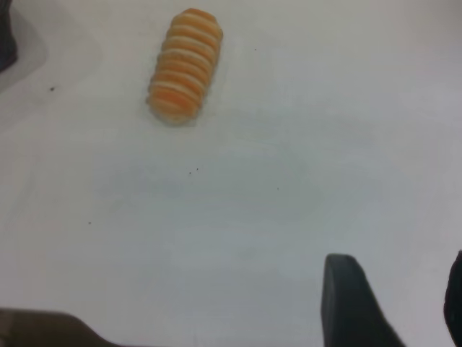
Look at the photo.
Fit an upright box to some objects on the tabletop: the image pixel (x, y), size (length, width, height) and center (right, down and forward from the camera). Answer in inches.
- orange striped bread roll: [188, 59]; [5.6, 2.4, 1.7]; [-1.9, -4.7, 19.8] in

